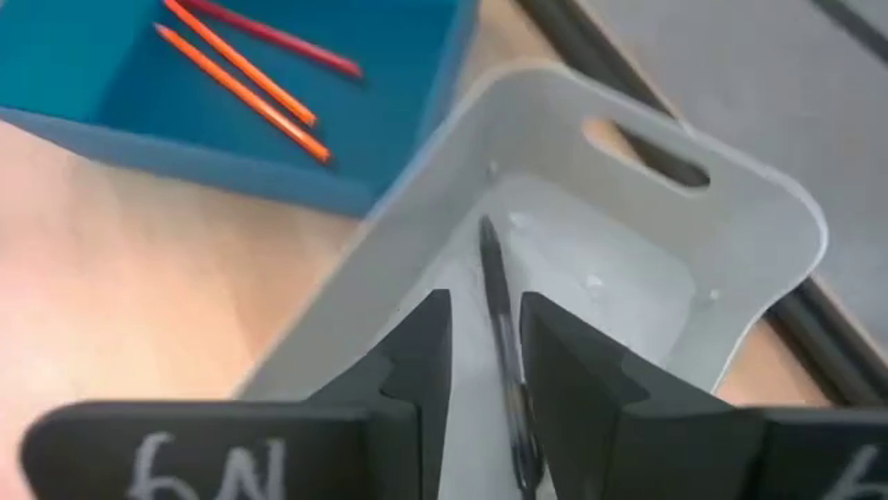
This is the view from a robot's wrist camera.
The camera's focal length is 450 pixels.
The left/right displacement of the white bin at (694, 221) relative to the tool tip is 10.6 cm to the right.
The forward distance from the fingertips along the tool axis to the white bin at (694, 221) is 10.3 cm.
